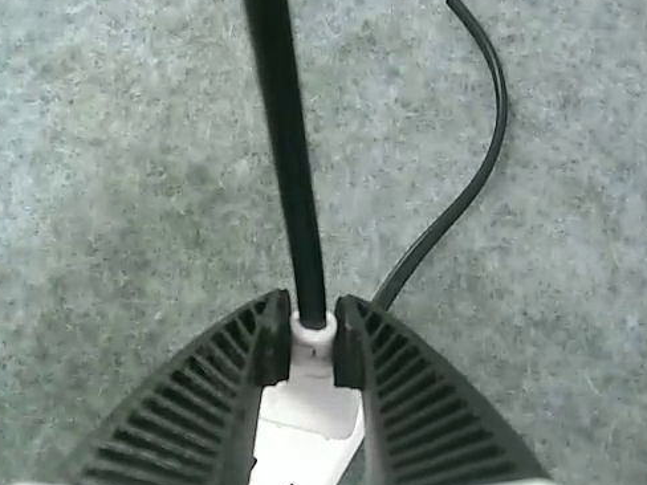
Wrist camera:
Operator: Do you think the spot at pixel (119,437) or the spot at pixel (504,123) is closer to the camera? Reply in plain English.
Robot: It looks like the spot at pixel (119,437) is nearer.
